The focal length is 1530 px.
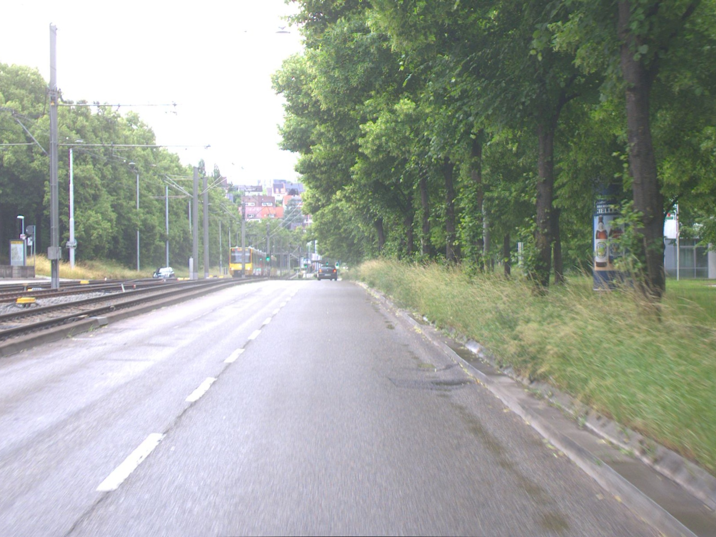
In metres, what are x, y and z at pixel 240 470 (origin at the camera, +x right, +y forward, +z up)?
(-0.83, 10.87, -1.42)

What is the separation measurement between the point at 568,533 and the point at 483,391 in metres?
8.94

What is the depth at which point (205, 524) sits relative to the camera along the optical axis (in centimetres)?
885

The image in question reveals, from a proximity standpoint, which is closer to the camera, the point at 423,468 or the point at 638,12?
the point at 423,468

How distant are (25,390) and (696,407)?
910cm

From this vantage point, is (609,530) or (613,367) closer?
(609,530)

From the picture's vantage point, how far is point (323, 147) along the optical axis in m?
57.3

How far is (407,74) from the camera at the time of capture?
98.8 ft

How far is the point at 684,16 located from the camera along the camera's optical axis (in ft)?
55.6

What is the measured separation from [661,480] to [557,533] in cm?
133

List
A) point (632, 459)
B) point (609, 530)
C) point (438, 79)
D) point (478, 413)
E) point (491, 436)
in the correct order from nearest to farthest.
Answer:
point (609, 530), point (632, 459), point (491, 436), point (478, 413), point (438, 79)

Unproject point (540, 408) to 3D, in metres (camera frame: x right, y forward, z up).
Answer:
(1.73, 14.55, -1.32)

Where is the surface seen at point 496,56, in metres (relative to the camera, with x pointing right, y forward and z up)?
(2.41, 26.79, 3.68)

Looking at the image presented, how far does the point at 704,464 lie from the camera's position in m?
9.37

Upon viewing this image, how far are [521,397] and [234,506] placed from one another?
22.0 ft

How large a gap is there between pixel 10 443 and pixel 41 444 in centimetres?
25

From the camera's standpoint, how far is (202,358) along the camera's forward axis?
22.3 metres

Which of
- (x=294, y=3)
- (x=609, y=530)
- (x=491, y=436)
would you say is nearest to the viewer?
(x=609, y=530)

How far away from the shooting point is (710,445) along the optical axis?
30.4ft

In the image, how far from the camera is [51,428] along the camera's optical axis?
13451mm

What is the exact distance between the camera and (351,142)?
55423 mm

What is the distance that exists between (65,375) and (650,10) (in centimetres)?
841

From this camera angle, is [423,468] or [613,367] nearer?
[423,468]
